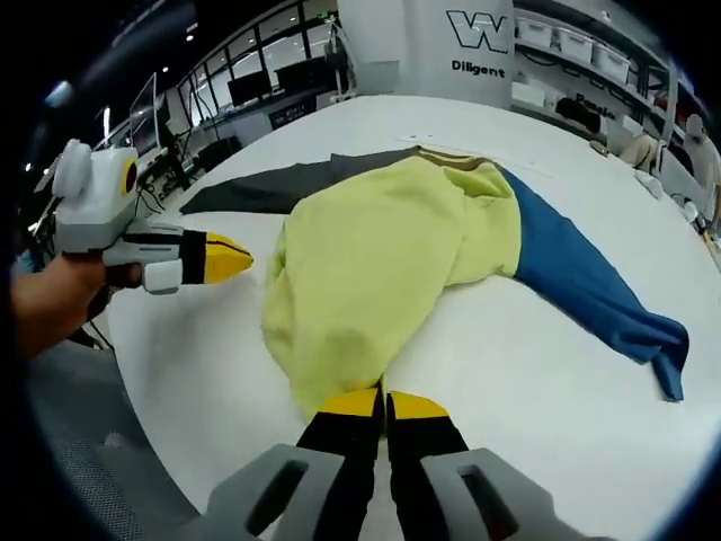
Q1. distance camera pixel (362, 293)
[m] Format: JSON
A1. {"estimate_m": 0.138}

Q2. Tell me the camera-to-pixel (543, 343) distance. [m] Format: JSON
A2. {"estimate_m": 0.138}

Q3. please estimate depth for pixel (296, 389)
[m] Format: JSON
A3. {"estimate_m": 0.120}

